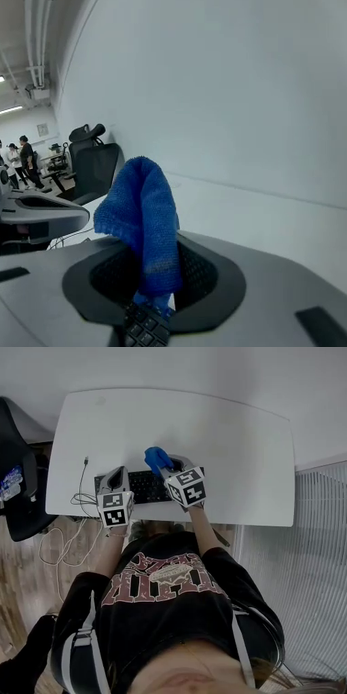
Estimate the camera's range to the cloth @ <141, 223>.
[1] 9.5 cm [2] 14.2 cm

[1] 9.5 cm

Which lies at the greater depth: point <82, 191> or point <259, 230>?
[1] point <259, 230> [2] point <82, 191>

[2] point <82, 191>

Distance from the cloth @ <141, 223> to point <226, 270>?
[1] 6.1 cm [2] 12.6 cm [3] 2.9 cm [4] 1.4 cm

[1] 6.1 cm

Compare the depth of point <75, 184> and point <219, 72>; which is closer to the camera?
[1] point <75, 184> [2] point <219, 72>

[2] point <219, 72>

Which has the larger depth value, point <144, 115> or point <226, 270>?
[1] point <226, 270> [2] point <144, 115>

[2] point <144, 115>

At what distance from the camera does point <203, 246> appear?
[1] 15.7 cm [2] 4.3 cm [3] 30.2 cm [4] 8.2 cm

[4] 8.2 cm

